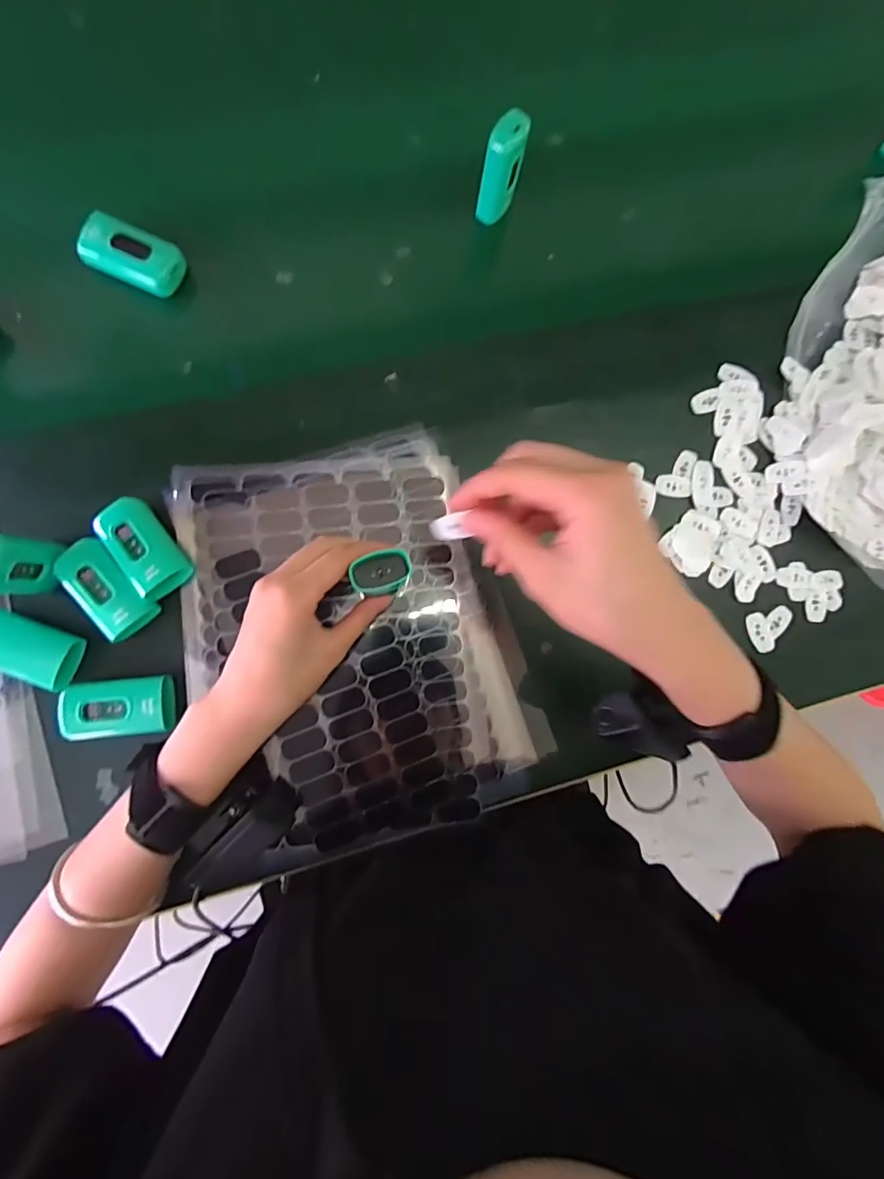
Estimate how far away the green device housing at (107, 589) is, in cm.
34.4
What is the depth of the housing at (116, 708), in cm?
34.2
